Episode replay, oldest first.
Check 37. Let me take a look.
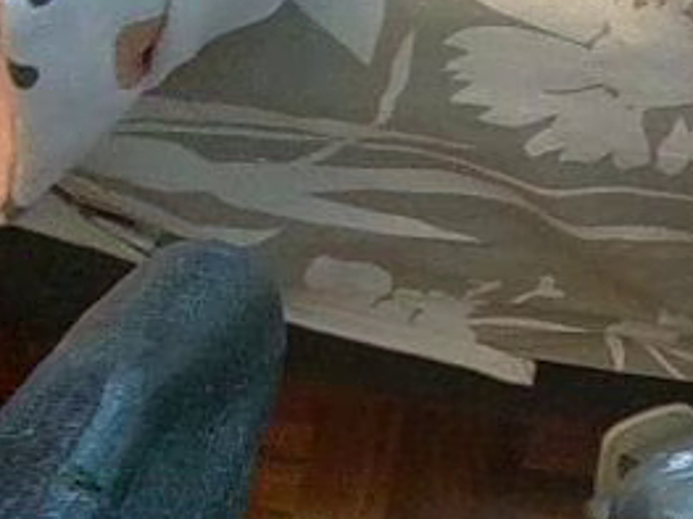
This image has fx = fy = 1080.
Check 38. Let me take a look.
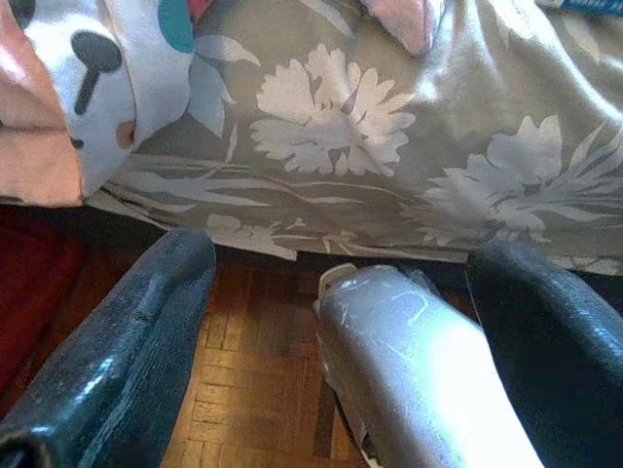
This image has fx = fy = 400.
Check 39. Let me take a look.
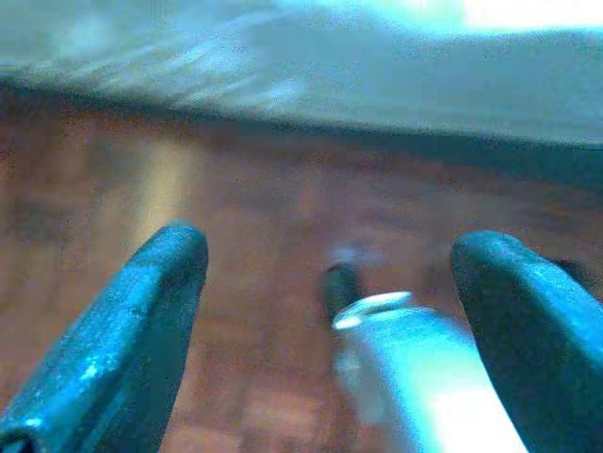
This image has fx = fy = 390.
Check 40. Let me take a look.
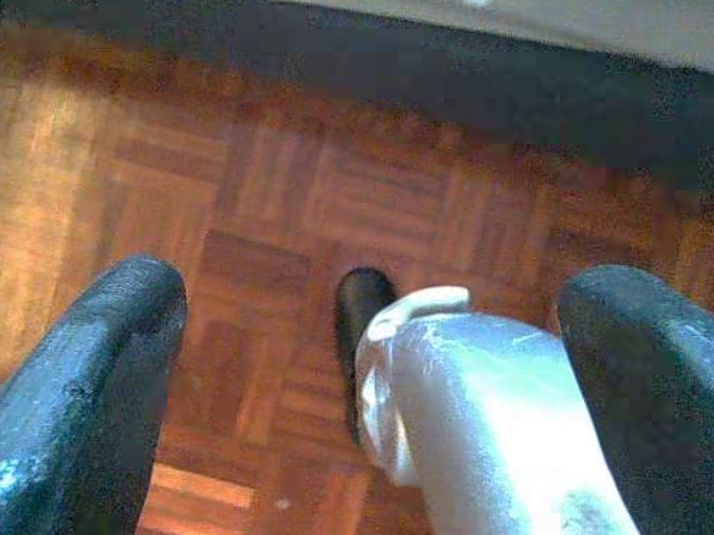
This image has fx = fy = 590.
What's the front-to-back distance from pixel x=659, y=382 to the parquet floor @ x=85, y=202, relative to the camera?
59.7cm
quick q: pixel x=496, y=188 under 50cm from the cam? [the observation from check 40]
no
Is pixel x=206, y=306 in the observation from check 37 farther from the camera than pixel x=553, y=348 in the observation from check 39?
yes
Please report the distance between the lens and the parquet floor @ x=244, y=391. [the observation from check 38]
57.0cm
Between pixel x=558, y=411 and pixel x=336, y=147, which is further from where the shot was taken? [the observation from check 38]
pixel x=336, y=147
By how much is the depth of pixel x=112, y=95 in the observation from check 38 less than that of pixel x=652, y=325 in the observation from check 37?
20.1cm
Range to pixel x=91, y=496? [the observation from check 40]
6.2cm
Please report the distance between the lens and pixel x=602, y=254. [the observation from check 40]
70.4cm
